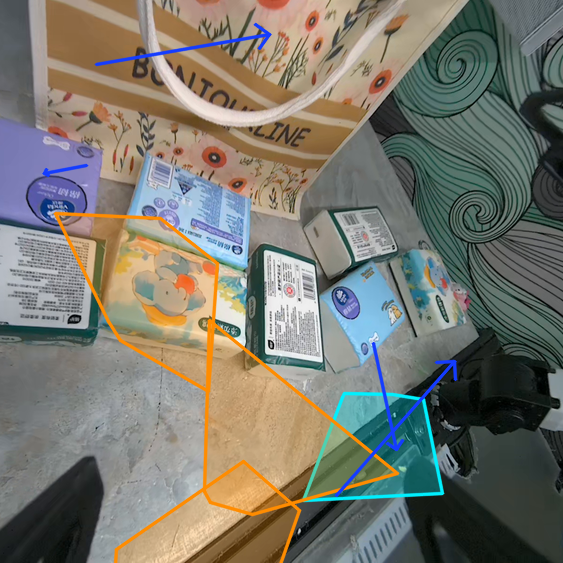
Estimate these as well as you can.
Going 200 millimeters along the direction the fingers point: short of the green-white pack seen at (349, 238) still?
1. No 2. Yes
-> 2
